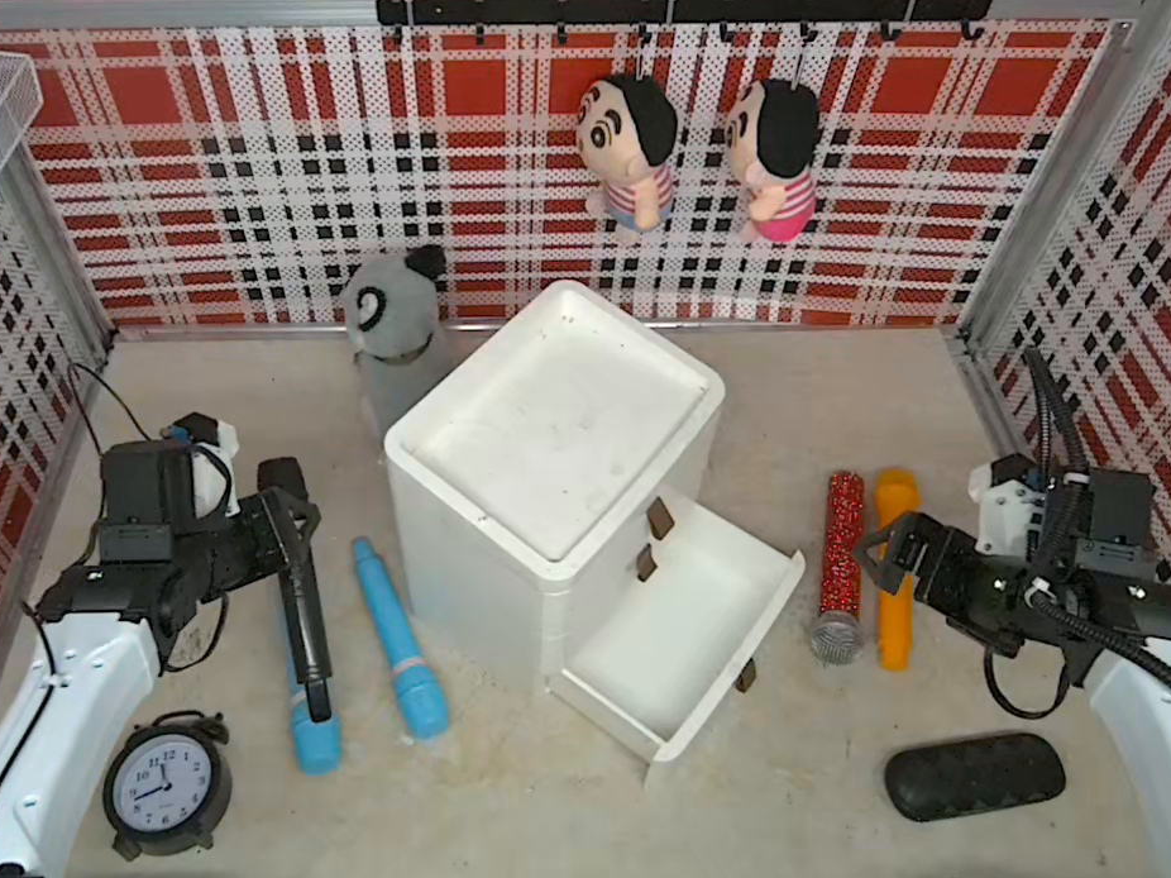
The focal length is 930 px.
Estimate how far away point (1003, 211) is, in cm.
114.0
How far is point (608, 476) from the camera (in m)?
0.797
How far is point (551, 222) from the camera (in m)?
1.169
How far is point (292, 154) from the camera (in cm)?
107.7
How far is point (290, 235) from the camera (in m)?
1.180
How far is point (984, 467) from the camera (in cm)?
76.7
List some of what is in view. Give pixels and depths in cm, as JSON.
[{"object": "plush doll pink shorts", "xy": [774, 130], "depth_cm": 95.6}, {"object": "plush doll blue shorts", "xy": [627, 124], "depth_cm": 92.9}]
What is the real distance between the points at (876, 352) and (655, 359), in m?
0.513
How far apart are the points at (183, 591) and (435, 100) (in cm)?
63.5
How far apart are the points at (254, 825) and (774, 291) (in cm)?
90.6
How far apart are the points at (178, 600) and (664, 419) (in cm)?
43.4
